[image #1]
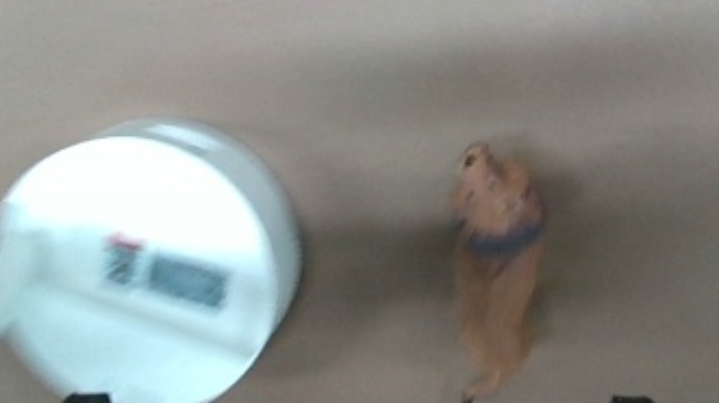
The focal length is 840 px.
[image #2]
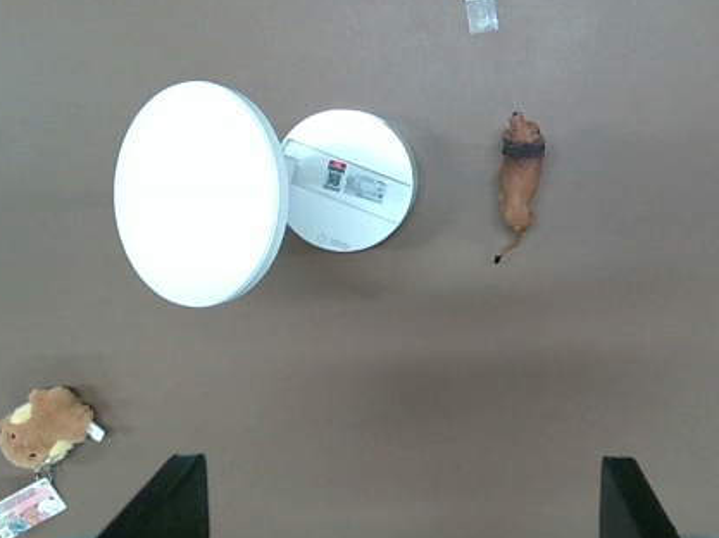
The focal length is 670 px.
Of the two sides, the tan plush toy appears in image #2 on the left.
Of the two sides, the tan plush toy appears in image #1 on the right.
